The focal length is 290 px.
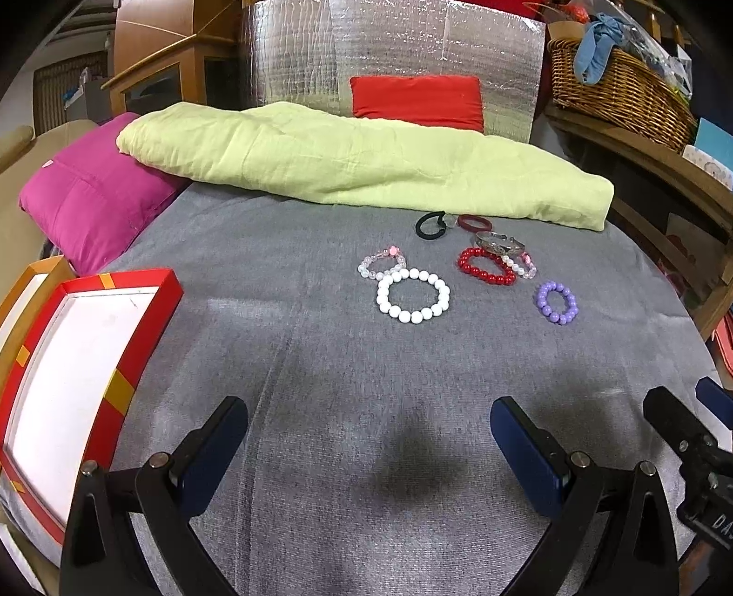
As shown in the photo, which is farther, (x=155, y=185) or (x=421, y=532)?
(x=155, y=185)

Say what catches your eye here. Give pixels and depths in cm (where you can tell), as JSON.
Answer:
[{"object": "red cushion", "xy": [415, 100], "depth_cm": 71.5}, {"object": "black hair tie", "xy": [431, 224]}, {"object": "dark red ring", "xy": [474, 224]}, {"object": "magenta cushion", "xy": [87, 202]}, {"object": "lime green folded blanket", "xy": [357, 159], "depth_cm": 37.0}, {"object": "silver bangle", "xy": [500, 241]}]

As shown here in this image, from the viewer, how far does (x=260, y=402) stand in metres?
0.173

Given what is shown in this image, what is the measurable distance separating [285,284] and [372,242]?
4.38 inches

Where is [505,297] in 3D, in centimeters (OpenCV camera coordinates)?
(13.4, -0.2, 25.4)

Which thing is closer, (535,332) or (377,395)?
(377,395)

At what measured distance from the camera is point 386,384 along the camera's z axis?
186 mm

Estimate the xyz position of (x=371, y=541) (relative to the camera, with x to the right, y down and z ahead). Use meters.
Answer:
(0.003, 0.127, 0.110)

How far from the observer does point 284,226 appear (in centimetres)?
35.1

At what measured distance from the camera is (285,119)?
0.501 m

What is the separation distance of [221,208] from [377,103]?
635mm

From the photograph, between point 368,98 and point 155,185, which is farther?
point 368,98

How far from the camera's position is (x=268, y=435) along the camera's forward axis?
156mm

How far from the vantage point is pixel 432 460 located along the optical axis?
5.71 inches

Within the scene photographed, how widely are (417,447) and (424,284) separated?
15.4cm

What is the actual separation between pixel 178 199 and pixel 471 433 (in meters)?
0.537

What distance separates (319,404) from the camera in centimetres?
17.4

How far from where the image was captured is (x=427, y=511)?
4.80 inches
